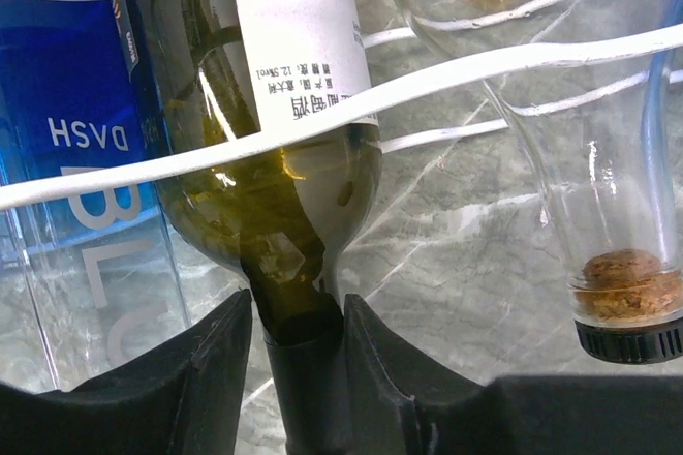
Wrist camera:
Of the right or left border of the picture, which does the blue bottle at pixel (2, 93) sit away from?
Right
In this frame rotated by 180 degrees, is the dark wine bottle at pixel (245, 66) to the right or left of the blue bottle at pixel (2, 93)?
Left
